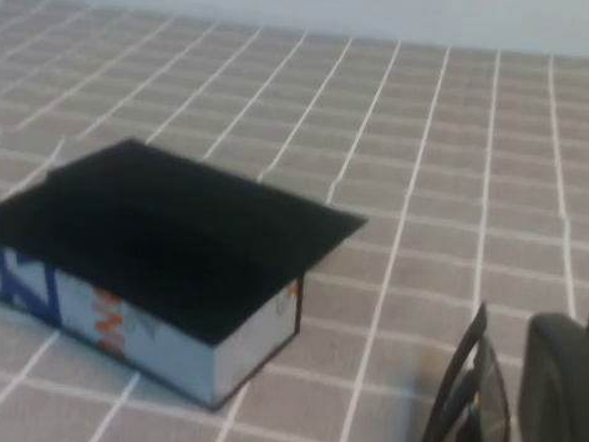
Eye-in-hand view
I want to know how far the cloth located at (160, 235) is from the camera. -> The depth of the cloth located at (160, 235) is 384 mm.
Depth estimate for the spot at (392, 101), please. -> The spot at (392, 101) is at a depth of 680 mm.
Report the depth value at the spot at (201, 46). -> The spot at (201, 46) lies at roughly 787 mm from the camera.
Is distance camera to the spot at (118, 301) smaller than 170 mm? -> nope
